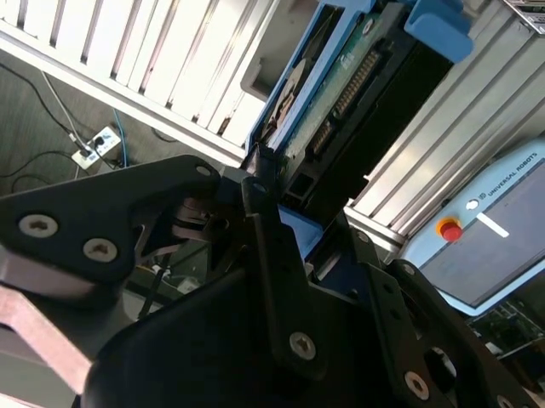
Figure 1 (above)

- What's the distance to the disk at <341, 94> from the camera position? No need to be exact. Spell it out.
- one hundred sixteen millimetres
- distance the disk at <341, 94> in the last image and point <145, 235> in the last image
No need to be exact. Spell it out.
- seventy-eight millimetres
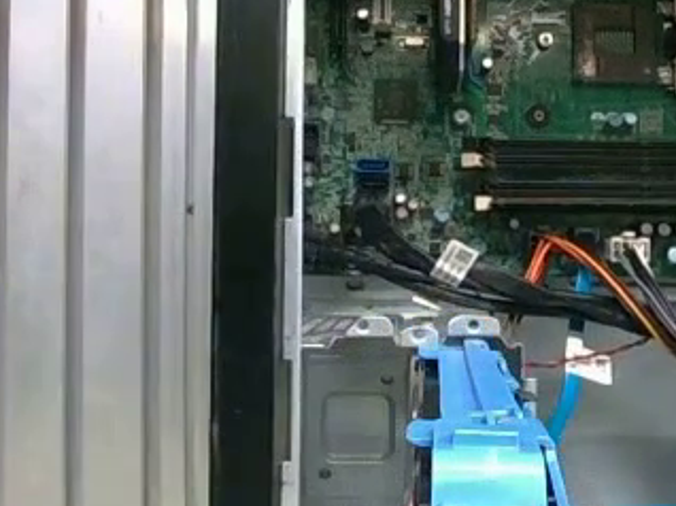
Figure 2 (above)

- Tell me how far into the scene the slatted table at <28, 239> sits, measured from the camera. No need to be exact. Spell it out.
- four hundred fifty millimetres
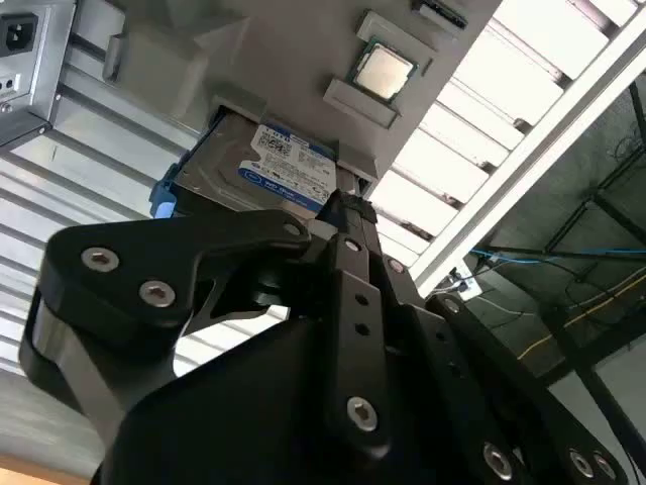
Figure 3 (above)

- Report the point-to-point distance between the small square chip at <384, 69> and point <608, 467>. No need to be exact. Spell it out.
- two hundred fifty-six millimetres
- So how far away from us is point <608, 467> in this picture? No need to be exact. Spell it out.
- seventy-eight millimetres
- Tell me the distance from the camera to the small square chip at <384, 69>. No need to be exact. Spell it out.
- two hundred seventy-five millimetres
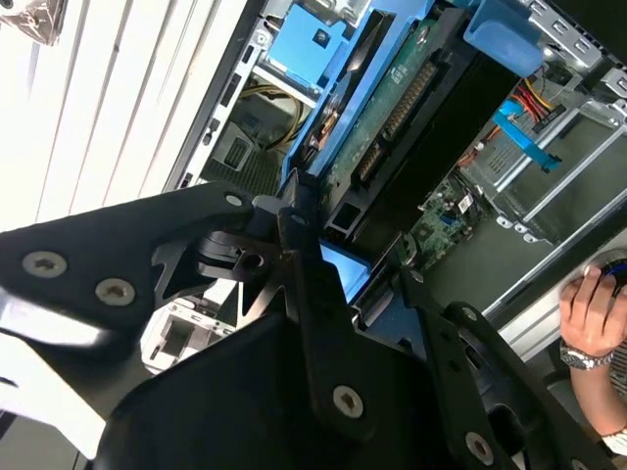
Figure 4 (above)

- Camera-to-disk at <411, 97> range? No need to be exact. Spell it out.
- one hundred ten millimetres
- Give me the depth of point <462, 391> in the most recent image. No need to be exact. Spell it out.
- seventy-nine millimetres
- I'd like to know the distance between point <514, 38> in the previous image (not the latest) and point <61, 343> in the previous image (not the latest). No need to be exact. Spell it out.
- three hundred twenty-two millimetres
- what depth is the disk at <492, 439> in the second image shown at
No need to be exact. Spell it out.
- one hundred thirty-nine millimetres
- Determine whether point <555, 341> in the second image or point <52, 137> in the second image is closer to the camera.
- point <555, 341> in the second image
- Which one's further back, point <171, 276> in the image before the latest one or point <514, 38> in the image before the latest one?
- point <514, 38> in the image before the latest one
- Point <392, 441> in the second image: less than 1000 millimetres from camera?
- yes
